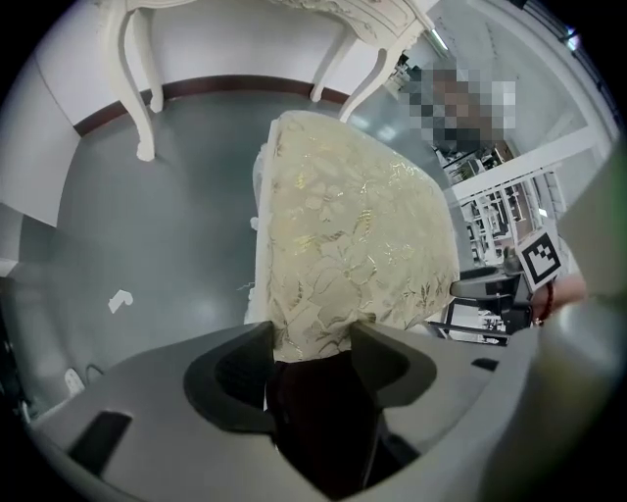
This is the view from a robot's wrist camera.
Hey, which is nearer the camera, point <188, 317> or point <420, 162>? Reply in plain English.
Point <188, 317> is closer to the camera.
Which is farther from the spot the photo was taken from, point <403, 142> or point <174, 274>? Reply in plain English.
Point <403, 142>, it's more distant.
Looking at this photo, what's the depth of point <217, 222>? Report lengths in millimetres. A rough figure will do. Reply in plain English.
Its depth is about 422 millimetres.
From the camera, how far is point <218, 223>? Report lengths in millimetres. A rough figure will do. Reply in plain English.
Somewhere near 424 millimetres.
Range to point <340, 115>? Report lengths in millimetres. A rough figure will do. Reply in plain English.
Roughly 624 millimetres from the viewpoint.
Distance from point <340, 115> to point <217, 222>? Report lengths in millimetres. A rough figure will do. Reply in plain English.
Looks like 817 millimetres.
